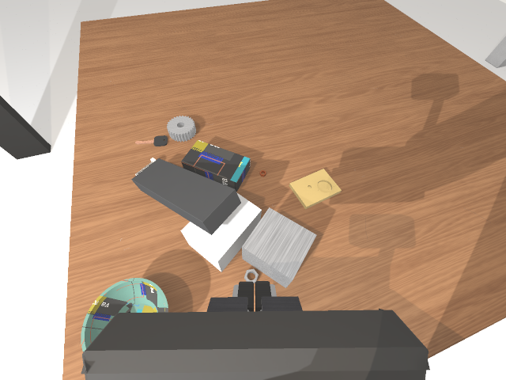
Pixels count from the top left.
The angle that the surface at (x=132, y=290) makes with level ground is 59 degrees.
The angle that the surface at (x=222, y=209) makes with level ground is 67 degrees.
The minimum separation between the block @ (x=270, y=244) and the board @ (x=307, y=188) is 0.054 m.
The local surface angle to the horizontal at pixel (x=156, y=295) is 61 degrees.
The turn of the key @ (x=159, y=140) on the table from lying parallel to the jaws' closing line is 7 degrees.
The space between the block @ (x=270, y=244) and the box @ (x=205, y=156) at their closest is 0.070 m.
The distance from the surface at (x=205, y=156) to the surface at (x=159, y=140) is 0.112 m.
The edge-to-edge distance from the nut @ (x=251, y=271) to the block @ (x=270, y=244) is 0.004 m.
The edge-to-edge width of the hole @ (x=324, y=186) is 0.024 m.
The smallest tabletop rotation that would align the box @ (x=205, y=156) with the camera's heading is 69 degrees.
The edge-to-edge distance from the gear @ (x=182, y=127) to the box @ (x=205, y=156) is 0.034 m.
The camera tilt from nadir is 32 degrees.
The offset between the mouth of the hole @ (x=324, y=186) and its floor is 0.004 m.
